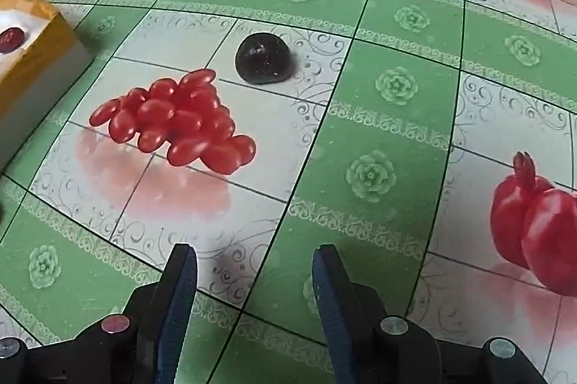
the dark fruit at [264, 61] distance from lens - 16.5cm
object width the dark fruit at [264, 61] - 2.6cm
